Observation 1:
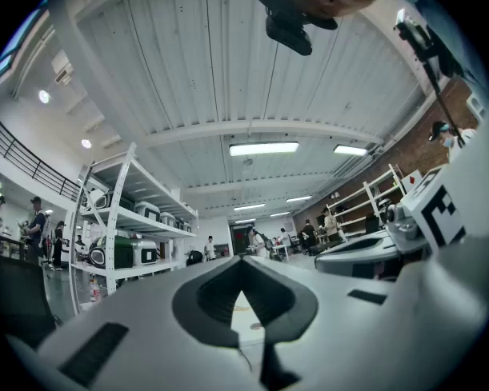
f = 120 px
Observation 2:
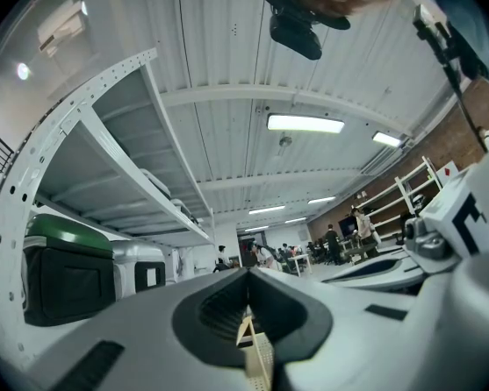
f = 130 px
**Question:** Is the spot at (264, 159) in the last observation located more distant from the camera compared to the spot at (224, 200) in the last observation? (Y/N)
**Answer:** N

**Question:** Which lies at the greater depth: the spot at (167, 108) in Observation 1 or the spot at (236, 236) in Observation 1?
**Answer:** spot at (236, 236) in Observation 1

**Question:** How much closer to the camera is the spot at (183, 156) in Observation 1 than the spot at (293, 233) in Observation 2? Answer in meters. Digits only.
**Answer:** 2.93

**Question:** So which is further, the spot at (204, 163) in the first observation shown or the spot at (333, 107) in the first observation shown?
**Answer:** spot at (204, 163) in the first observation shown

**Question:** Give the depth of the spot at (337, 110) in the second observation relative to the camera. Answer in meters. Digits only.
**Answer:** 1.67

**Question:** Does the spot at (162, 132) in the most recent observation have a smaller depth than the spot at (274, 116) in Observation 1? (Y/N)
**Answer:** Y

